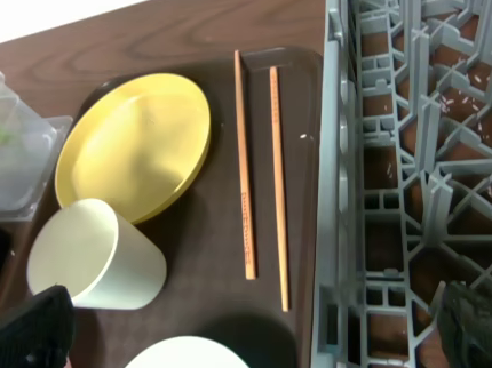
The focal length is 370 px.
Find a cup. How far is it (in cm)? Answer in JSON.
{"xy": [95, 256], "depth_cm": 28.2}
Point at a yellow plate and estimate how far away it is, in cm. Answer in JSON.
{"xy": [135, 148], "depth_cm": 40.1}
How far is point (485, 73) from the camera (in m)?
0.29
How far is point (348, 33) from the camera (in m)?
0.29
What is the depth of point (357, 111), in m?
0.29
